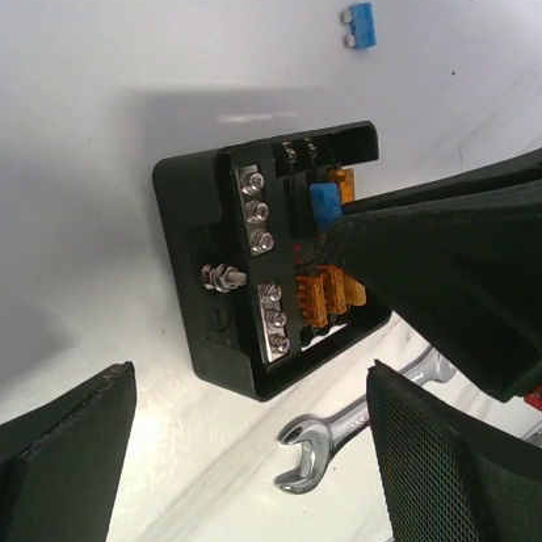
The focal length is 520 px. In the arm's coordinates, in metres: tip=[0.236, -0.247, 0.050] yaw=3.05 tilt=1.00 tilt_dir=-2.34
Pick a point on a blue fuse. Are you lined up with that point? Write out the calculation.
Blue fuse: at (357, 16)
Where the gripper would land, going straight down: (148, 345)
Gap right in the picture ≈ 0.113 m
Gap up in the picture ≈ 0.135 m
Picture right, in the arm's axes = (cos(yaw), sin(yaw)) = (cos(3.05), sin(3.05)) = (-0.996, 0.091)
Picture up, in the arm's axes = (-sin(yaw), cos(yaw)) = (-0.091, -0.996)
Move = gap right × picture right + gap up × picture up = 0.113 × (-0.996, 0.091) + 0.135 × (-0.091, -0.996) = (-0.125, -0.124) m
New position = tip + move = (0.236, -0.247) + (-0.125, -0.124) = (0.111, -0.371) m
Distance to move = √((-0.125)² + (-0.124)²) = 0.176 m
Lined up (within 0.02 m)? 0.176 ≥ 0.02, so no
